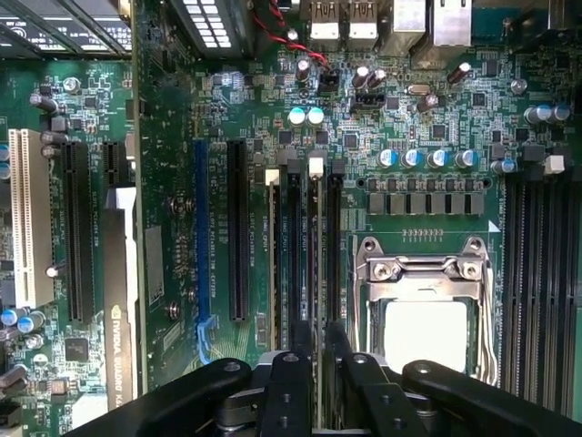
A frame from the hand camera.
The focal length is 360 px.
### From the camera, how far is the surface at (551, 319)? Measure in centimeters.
approx. 18.9 cm

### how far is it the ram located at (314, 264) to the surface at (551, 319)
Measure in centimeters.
approx. 13.1 cm

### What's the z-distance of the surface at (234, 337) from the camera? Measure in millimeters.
approx. 188 mm

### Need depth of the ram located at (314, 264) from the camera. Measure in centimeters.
approx. 18.3 cm

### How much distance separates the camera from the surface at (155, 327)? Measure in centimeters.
approx. 12.4 cm

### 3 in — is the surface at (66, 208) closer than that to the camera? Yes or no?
no

